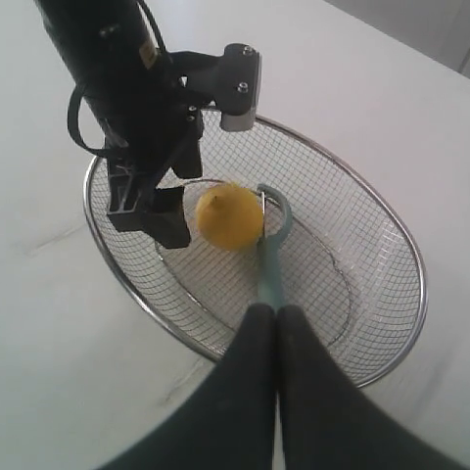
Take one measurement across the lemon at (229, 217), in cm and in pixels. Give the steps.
True size ≈ 5.8 cm
Endpoints: (229, 183), (229, 250)
Size in pixels = 250 − 183 = 67 px
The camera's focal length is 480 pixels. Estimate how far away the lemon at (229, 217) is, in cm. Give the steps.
Distance = focal length × true size / size in pixels = 480 × 5.8 / 67 = 41.6 cm
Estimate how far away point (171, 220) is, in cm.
33.6
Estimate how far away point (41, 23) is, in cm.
61.8
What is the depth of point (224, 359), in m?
0.090
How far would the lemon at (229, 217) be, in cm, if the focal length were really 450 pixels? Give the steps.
Distance = focal length × true size / size in pixels = 450 × 5.8 / 67 = 39.0 cm
